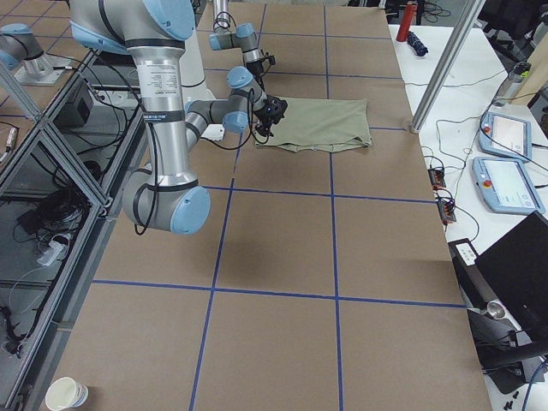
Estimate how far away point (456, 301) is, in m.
0.995
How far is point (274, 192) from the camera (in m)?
1.241
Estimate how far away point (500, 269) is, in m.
0.925
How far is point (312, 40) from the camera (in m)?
1.884
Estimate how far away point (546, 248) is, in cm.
77.2
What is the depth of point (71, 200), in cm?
202.4
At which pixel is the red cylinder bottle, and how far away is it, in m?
(408, 13), 1.954 m
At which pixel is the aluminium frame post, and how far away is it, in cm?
(471, 13), 101.2 cm
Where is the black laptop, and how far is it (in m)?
(515, 267), 0.875 m
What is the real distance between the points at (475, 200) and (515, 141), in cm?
44.3
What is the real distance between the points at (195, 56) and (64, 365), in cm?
109.6
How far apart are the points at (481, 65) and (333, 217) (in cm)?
157.7
